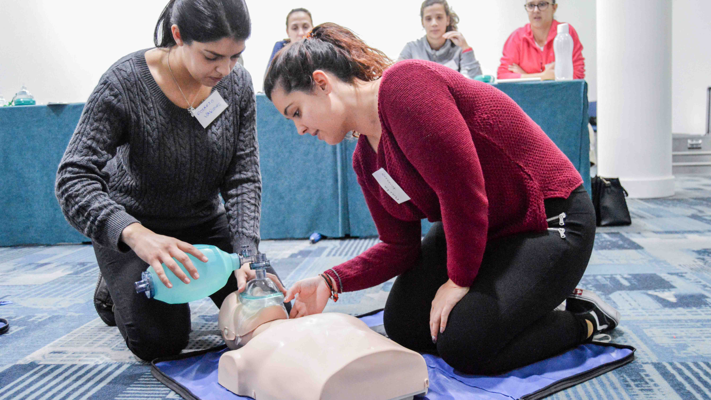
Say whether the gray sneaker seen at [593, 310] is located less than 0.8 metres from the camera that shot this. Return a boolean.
false
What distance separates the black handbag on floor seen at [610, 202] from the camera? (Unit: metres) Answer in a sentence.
Seen from the camera, the black handbag on floor seen at [610, 202] lies at a depth of 3.44 metres.
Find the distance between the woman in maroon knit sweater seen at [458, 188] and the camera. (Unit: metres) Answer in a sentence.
The distance between the lens and the woman in maroon knit sweater seen at [458, 188] is 1.59 metres.
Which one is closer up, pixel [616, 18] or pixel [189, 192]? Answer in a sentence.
In the comparison between pixel [616, 18] and pixel [189, 192], the closer to the camera is pixel [189, 192].
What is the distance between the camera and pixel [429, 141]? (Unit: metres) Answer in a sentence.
From the lens, pixel [429, 141] is about 1.58 metres away.
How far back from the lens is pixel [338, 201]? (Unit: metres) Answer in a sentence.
Along the camera's viewing axis, pixel [338, 201] is 3.44 metres out.
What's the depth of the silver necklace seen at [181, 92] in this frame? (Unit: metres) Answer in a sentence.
The distance from the camera to the silver necklace seen at [181, 92] is 1.96 metres.
